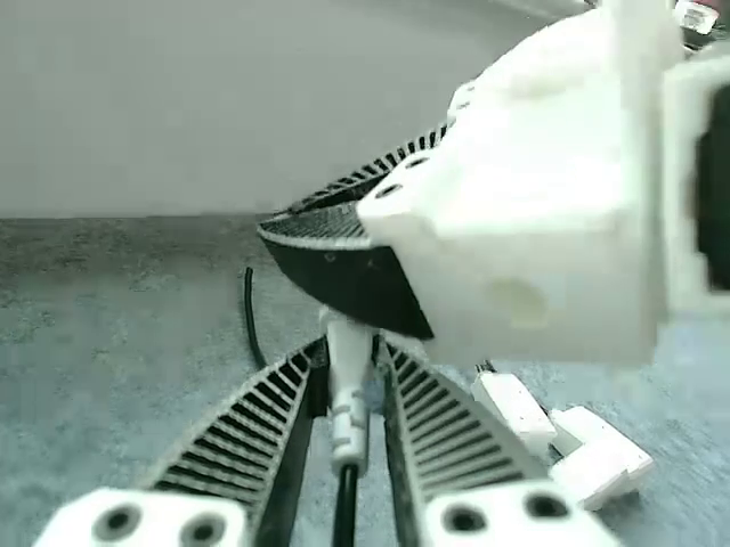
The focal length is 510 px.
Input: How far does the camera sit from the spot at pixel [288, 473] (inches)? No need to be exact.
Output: Maybe 4 in.
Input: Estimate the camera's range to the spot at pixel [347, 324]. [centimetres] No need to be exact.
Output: Looks like 13 cm.
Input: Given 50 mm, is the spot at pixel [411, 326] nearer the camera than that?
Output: No.
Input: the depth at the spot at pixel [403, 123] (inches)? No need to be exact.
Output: 21 in, roughly.
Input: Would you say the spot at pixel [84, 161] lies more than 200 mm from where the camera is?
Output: Yes.
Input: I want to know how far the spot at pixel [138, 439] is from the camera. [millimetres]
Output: I'd say 248 mm.
